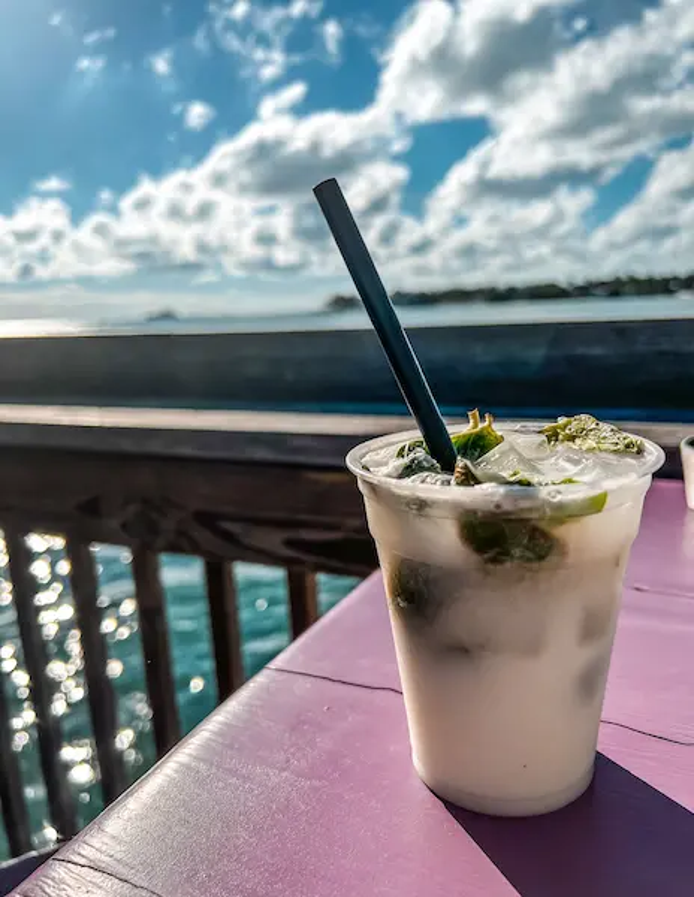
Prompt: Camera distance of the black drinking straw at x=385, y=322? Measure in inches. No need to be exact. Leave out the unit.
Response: 16

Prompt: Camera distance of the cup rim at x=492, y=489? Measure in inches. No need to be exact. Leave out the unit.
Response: 14

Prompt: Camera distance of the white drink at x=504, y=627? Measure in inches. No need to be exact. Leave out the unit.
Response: 15

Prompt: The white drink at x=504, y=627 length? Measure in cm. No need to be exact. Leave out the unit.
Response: 12

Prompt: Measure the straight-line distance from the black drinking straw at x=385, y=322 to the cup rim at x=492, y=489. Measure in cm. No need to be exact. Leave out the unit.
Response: 7

